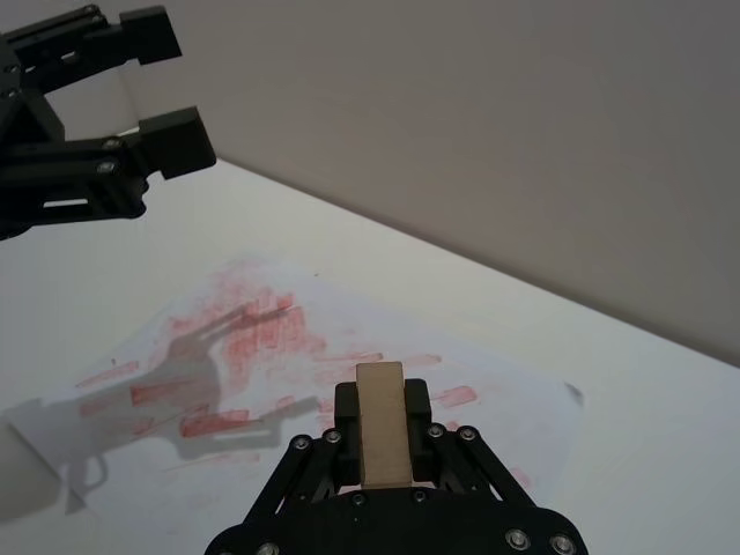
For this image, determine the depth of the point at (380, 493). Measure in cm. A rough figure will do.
11 centimetres
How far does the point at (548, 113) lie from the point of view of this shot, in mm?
274 millimetres
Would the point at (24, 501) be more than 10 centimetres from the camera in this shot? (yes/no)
yes
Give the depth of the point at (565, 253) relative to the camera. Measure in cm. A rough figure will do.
32 centimetres
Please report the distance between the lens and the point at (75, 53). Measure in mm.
188 millimetres
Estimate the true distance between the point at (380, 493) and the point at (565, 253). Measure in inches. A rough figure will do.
10 inches
